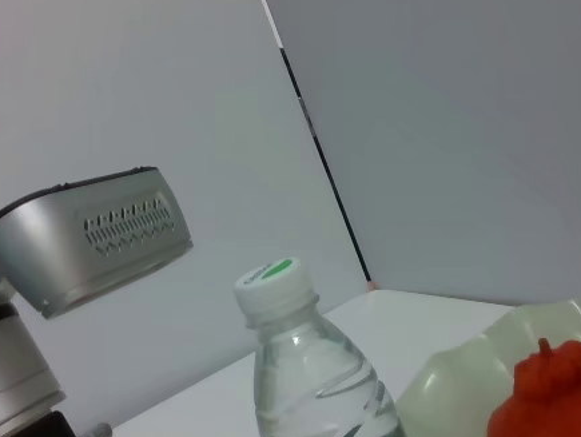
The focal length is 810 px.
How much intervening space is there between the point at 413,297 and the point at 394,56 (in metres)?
0.257

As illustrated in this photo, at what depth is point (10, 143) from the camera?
2.524 feet

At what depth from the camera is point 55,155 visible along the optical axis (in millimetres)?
785

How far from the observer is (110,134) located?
2.633 feet

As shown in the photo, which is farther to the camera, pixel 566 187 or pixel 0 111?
pixel 0 111

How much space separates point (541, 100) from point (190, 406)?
42.2cm

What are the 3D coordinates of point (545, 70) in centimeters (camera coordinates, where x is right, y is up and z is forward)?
(17.9, 10.4, 56.8)

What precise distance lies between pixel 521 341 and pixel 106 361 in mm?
448

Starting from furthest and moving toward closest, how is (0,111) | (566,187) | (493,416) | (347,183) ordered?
(347,183), (0,111), (566,187), (493,416)

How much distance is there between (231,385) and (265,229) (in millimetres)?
175

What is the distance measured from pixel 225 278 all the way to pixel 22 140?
242 mm

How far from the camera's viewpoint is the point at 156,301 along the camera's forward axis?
82.8 centimetres

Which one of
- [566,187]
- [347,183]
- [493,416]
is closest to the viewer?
[493,416]

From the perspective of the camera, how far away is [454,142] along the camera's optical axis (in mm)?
683

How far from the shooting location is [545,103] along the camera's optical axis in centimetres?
58.0

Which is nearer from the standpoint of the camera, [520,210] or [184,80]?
[520,210]

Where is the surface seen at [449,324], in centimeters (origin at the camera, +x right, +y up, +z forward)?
(14.2, -9.4, 72.0)

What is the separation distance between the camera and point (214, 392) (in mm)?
782

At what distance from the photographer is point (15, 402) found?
31.9 cm

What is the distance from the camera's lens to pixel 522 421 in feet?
1.336

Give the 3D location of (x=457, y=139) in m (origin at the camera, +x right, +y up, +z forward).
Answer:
(0.141, 0.067, 0.681)

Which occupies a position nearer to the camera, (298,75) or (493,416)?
(493,416)

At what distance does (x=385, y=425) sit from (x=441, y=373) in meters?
0.173
